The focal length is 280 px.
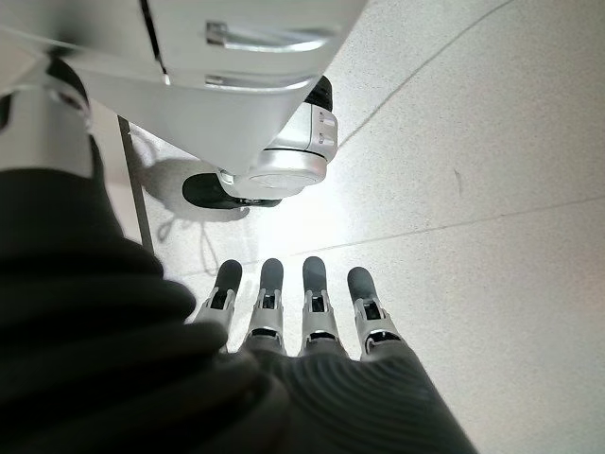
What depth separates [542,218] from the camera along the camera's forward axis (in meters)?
0.554

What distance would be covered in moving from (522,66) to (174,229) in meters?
0.727

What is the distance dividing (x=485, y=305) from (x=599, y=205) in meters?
0.327

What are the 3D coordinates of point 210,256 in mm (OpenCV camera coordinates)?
(-122, 51, 500)

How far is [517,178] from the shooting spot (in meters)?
0.546

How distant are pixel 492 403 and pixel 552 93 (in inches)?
24.71

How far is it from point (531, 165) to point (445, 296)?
307 mm

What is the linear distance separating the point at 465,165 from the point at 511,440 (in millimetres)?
568

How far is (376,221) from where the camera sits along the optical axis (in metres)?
0.526

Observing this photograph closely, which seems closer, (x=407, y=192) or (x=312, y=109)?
(x=312, y=109)

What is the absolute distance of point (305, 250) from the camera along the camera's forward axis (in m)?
0.516

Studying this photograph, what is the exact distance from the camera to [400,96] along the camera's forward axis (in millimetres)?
521

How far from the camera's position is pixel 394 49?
0.517 m

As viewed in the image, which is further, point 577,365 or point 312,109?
point 577,365

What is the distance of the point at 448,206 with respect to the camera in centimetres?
53.6

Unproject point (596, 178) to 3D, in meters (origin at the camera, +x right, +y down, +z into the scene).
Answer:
(0.651, -0.102, 0.563)

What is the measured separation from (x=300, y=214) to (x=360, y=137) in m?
0.179

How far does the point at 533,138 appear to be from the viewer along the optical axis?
1.792 ft

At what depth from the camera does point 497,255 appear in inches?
21.59

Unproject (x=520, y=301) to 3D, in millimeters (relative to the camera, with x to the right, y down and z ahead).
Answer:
(479, 146, 555)

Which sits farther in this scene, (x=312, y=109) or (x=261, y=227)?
(x=261, y=227)
